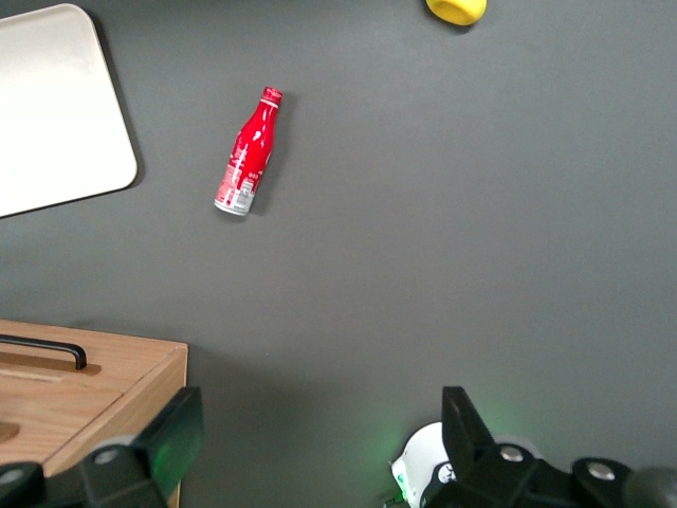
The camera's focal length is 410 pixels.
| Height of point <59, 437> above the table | 276mm. |
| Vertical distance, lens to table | 638mm. |
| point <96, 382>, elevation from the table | 167mm. |
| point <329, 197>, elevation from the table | 0mm. |
